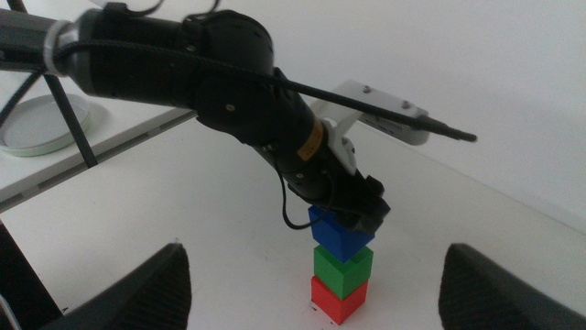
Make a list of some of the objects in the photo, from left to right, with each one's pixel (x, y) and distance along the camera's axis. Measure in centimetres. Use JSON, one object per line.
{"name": "round white plate", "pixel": [37, 126], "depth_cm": 84.0}
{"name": "red cube", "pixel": [338, 310], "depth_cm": 50.3}
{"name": "green cube", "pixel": [342, 279], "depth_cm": 45.6}

